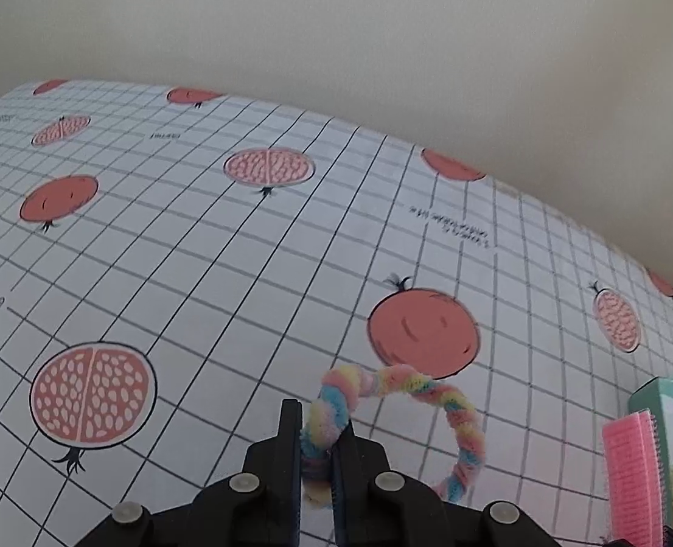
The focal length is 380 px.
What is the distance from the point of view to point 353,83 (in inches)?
15.15

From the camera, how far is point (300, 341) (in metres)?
0.190

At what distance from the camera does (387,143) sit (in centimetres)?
34.8

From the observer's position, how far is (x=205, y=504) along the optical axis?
0.064 metres

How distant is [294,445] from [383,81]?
1.274 feet

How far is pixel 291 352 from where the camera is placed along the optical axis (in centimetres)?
18.4

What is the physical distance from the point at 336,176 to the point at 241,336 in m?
0.165

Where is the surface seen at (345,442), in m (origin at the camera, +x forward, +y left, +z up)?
(0.093, -0.003, -0.045)

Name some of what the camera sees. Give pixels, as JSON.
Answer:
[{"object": "pastel rainbow chenille hair tie", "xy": [409, 414]}]

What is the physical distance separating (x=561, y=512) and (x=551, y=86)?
1.239ft

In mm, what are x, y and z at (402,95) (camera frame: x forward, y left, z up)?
(377, -75, 198)

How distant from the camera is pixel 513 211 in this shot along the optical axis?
12.55 inches

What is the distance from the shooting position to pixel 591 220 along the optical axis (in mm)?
381

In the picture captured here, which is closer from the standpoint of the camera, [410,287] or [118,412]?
[118,412]

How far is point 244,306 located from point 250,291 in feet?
0.036

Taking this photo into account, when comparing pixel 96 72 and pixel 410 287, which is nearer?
pixel 410 287

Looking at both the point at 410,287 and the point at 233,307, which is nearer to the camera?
the point at 233,307

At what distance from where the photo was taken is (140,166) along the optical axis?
0.272 m
